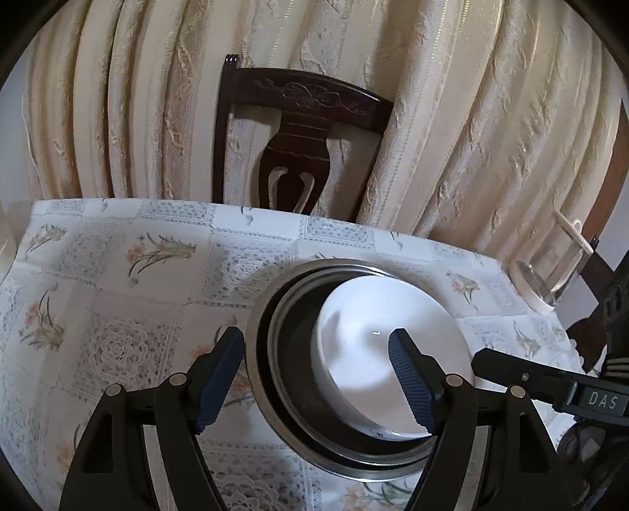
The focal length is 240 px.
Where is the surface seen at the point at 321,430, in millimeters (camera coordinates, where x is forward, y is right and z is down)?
(99, 3, 81)

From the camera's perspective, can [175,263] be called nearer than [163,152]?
Yes

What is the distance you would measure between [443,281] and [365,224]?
0.262 metres

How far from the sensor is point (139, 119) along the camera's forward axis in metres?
0.339

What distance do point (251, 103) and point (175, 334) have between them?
47.6 centimetres

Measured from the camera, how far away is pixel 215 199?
553 millimetres

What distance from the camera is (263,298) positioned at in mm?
145

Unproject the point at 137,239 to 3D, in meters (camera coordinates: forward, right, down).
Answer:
(0.213, -0.195, -0.030)

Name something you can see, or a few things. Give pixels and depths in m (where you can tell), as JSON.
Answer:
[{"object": "glass dish", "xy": [547, 275]}, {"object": "white bowl", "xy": [377, 346]}, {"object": "dark wooden chair", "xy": [299, 141], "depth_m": 0.480}, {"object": "steel bowl", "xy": [271, 377], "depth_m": 0.113}]

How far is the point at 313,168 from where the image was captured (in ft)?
1.704

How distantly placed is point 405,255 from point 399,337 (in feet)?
0.775

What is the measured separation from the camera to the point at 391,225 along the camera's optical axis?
20.97 inches

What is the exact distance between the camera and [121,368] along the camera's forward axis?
0.398 feet

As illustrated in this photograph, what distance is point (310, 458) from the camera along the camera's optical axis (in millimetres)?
84

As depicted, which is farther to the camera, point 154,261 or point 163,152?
point 163,152

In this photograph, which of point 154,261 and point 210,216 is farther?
point 210,216

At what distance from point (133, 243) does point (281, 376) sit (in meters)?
0.217

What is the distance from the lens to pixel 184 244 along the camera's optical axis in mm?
229
